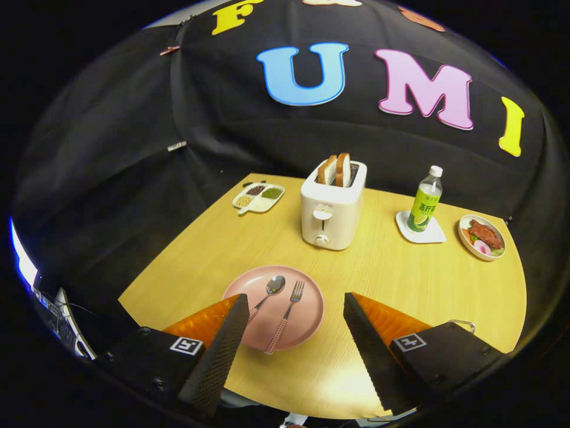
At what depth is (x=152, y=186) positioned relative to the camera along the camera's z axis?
795 mm

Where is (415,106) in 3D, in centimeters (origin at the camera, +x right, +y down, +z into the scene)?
(42.0, -41.9, 43.9)

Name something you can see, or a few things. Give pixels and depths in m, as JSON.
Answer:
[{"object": "wooden table", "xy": [417, 285], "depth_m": 0.324}, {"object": "pink plate", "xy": [309, 309], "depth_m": 0.324}, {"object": "sectioned dish", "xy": [258, 197], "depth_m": 0.692}]

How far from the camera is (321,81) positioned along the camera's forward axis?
516 millimetres

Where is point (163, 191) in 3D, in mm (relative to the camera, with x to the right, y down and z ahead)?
(-623, -140, 854)

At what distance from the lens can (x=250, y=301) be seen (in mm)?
352

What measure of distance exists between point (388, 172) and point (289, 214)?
0.420 metres

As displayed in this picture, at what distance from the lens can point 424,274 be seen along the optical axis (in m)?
0.341

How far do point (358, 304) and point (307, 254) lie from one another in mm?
344

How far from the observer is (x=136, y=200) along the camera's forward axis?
73.3 cm

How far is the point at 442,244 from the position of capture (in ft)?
1.314

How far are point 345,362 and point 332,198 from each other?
36.0 cm

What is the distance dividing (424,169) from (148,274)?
3.272 feet

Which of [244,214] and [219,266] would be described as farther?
[244,214]

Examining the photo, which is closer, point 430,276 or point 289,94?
point 430,276

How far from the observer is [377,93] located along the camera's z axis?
468 mm

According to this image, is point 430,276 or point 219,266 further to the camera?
point 219,266

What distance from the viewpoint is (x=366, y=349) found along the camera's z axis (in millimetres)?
80
